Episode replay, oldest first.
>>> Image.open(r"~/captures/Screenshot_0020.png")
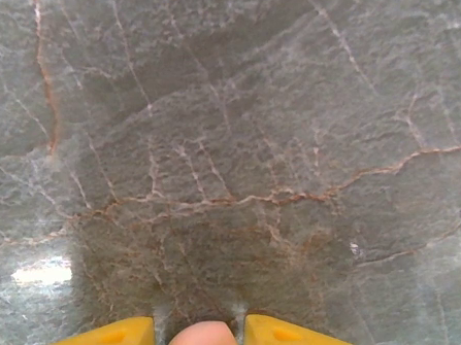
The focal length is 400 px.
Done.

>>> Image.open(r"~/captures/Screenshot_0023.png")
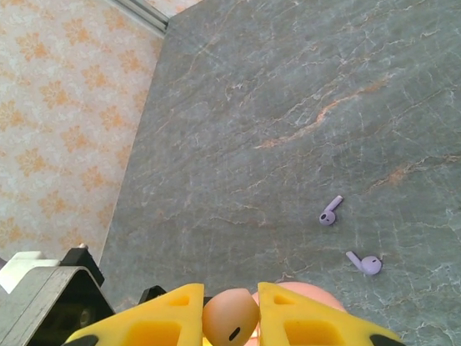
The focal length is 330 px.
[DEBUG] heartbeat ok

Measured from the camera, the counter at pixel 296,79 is forty-two centimetres away.
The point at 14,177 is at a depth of sixty-two centimetres.
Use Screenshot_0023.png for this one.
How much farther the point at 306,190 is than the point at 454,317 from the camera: twelve centimetres.
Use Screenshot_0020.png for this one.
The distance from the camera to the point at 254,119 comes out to eight centimetres.
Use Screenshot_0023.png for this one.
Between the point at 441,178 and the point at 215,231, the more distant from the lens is the point at 215,231.
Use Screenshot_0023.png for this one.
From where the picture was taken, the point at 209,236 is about forty-five centimetres away.
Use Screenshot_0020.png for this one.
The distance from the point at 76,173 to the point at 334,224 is five centimetres.
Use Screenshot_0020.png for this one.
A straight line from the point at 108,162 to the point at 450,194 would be seven centimetres long.
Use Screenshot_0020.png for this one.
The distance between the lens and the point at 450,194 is eight centimetres.
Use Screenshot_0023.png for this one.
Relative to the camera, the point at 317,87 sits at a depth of thirty-nine centimetres.
